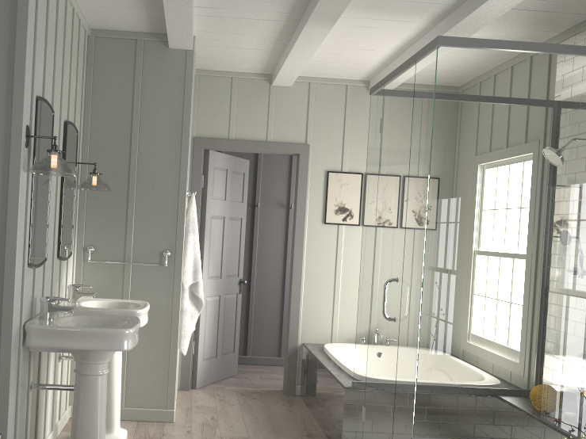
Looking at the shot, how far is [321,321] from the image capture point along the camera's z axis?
6.16 m

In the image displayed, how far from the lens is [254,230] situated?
7.39m

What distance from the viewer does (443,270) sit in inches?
131

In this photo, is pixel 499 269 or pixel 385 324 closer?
pixel 499 269

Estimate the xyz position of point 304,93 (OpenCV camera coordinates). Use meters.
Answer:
(0.09, -1.10, 6.17)

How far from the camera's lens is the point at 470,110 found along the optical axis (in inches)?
132

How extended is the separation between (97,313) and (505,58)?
2620 millimetres

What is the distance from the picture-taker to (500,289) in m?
3.37

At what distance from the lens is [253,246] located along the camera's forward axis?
24.2 feet

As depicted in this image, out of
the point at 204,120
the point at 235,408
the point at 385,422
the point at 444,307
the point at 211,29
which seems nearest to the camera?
the point at 444,307

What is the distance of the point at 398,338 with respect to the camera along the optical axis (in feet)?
11.9

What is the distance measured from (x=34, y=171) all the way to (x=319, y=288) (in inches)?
135

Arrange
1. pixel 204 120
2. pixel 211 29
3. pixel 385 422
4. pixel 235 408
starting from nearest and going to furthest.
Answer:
1. pixel 385 422
2. pixel 211 29
3. pixel 235 408
4. pixel 204 120

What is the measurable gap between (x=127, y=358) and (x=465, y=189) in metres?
2.78

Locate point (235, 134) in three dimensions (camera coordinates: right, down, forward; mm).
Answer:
(-502, -737, 6076)

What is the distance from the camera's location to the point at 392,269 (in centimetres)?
379

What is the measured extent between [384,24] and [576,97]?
155 centimetres

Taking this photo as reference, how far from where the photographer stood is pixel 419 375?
331cm

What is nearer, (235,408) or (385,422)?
(385,422)

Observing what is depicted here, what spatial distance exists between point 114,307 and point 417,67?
246cm

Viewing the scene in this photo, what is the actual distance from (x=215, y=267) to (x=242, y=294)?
1171 mm

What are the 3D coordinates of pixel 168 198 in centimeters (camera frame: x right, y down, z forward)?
(-89, -15, 498)

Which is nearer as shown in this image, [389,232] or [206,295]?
[389,232]
